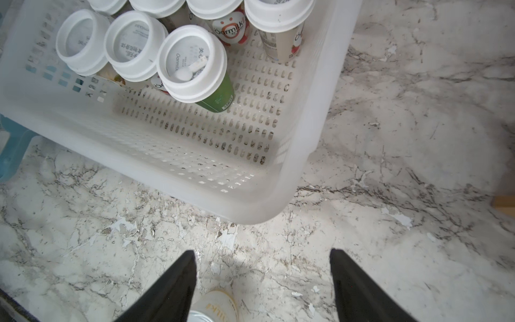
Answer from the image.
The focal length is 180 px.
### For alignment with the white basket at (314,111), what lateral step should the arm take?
Right 0.038 metres.

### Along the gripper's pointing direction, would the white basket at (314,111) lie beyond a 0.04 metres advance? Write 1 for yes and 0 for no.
1

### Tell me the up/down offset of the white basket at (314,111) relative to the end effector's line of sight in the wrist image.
Up 0.059 metres.

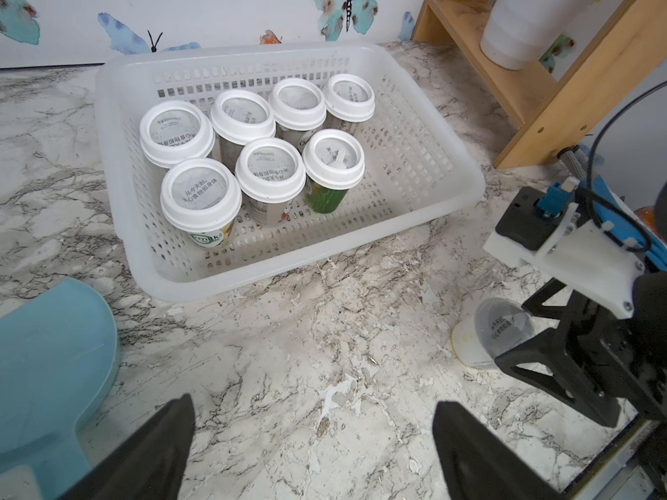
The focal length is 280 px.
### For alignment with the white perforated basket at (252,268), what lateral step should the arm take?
Left 0.045 metres.

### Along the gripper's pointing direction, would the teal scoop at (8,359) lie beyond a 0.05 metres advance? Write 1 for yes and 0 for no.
1

